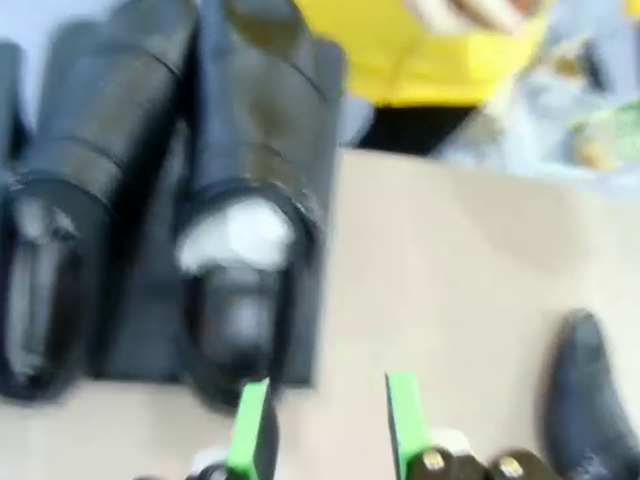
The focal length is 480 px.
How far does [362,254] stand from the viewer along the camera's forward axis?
416 millimetres

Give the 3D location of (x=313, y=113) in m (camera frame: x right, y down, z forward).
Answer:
(-0.004, -0.075, 0.277)

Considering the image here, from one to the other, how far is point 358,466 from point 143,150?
0.301m

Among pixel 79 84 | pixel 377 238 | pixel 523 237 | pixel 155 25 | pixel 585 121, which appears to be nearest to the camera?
pixel 79 84

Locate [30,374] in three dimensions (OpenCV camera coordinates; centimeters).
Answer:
(-16.3, 7.2, 22.7)

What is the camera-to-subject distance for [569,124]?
5.641 feet

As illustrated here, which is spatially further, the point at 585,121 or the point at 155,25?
the point at 585,121

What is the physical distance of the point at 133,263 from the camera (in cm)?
29.3

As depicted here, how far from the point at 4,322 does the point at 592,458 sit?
1.564 ft

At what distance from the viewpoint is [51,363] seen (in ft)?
0.791

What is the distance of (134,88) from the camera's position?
0.244 metres

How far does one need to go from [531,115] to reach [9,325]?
1841 millimetres

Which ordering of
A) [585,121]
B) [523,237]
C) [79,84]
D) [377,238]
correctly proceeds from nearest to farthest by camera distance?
[79,84]
[377,238]
[523,237]
[585,121]

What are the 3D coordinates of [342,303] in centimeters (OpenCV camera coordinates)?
(1.9, 5.3, 40.2)

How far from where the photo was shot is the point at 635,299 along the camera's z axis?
486mm

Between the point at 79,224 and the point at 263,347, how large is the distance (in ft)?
0.390

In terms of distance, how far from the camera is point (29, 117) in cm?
28.2

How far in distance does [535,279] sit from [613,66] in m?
1.992

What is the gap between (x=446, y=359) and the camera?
16.26 inches

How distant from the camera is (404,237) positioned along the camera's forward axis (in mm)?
429

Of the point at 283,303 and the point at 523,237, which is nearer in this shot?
the point at 283,303

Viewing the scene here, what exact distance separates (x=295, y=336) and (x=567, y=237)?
33.5cm

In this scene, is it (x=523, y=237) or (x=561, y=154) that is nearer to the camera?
(x=523, y=237)
